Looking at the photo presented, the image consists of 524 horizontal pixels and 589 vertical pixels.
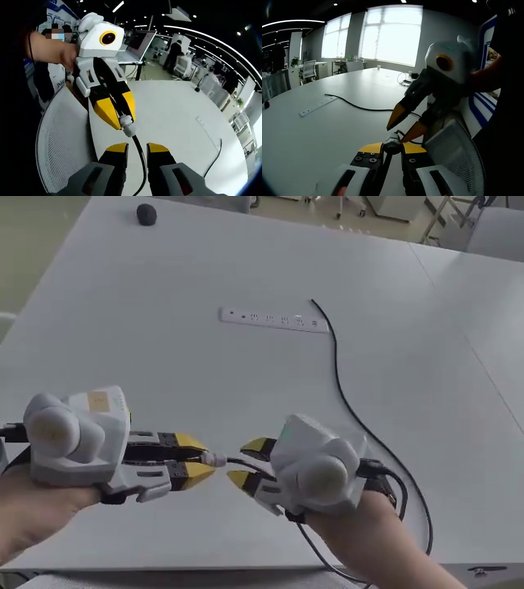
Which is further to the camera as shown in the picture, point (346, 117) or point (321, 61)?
point (321, 61)

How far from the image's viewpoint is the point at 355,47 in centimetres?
270.8

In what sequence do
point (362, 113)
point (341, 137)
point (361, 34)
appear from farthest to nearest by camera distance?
1. point (361, 34)
2. point (362, 113)
3. point (341, 137)

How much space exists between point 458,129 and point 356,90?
2.450ft

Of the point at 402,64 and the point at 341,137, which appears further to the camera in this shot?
the point at 402,64

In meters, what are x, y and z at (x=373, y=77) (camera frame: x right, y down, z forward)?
(-0.254, -0.261, 1.233)

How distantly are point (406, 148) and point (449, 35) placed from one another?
255.8cm

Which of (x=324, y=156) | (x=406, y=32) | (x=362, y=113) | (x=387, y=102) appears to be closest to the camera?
(x=324, y=156)

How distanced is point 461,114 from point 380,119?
8.562ft

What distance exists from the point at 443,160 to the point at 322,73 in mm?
3957

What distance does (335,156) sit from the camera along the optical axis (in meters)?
0.236

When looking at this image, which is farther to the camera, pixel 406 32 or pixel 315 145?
pixel 406 32

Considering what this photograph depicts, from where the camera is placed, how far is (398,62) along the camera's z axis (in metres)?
2.483

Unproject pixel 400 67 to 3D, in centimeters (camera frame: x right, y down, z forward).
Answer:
(19.9, -78.8, 245.8)

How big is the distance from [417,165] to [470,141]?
8.58 inches

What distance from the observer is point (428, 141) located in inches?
13.28

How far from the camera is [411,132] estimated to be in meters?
0.142

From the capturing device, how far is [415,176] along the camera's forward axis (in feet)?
0.166

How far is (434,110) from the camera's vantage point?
0.480ft

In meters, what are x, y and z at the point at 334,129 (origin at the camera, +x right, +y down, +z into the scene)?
(-0.251, 0.133, 0.350)

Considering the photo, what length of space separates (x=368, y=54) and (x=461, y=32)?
105.43 inches

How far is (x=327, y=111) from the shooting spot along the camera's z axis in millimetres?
440

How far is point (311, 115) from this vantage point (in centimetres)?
37.7
